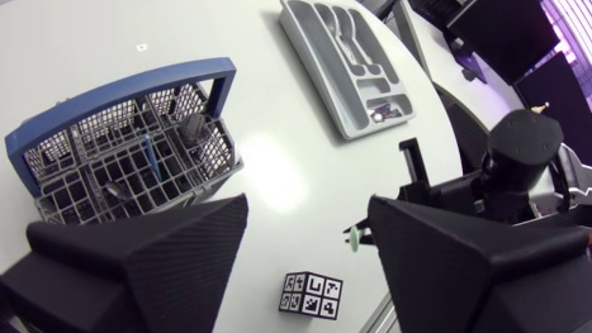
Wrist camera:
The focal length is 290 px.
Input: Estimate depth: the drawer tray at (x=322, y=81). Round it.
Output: About 0.54 m
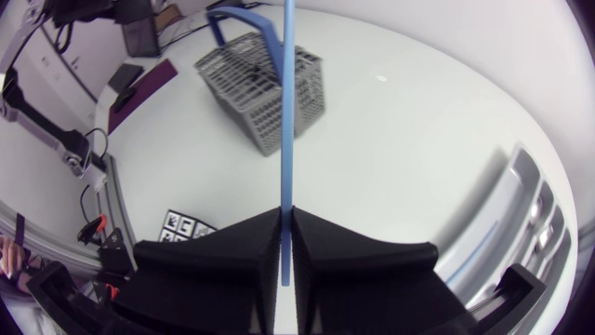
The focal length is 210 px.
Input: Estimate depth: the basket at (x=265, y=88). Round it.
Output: About 0.28 m
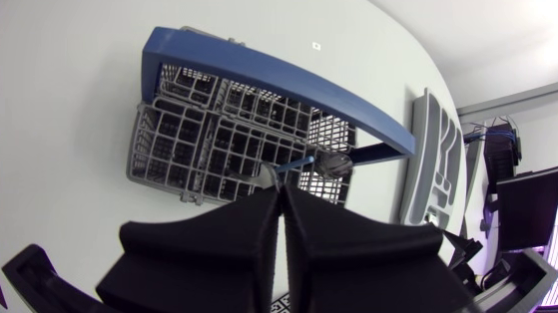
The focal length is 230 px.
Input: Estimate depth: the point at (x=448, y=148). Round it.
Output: About 0.57 m
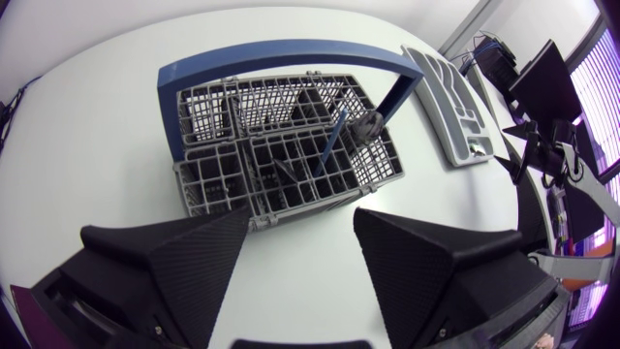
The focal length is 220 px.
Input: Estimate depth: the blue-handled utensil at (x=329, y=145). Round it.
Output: About 0.18 m
